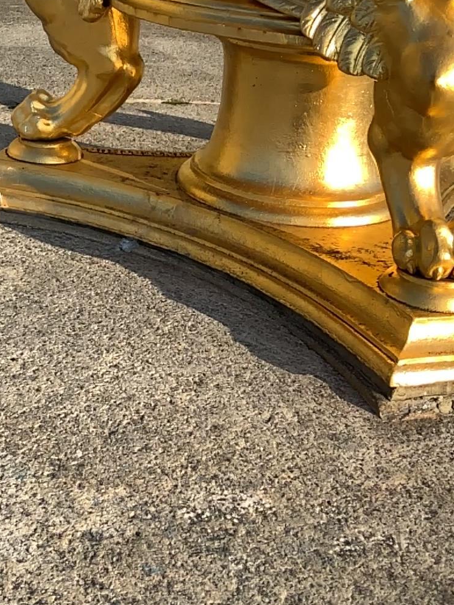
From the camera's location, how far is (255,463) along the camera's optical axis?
86cm

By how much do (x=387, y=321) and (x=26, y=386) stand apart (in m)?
0.37

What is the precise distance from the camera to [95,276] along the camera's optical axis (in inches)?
46.2

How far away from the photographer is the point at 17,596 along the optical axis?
2.23 ft

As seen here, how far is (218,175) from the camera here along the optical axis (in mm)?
1253

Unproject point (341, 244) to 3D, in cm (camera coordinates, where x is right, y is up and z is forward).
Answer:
(13, 7, 112)

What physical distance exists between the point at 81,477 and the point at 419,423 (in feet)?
1.11

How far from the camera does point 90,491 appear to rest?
2.60 ft

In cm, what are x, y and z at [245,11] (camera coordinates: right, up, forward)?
(2, 31, 102)

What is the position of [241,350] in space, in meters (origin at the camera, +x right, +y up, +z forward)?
(0.02, -0.05, 1.04)

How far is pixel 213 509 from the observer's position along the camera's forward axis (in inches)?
31.2

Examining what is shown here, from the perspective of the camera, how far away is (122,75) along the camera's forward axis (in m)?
1.31

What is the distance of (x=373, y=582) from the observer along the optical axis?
74 centimetres

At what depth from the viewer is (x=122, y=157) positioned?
138 cm
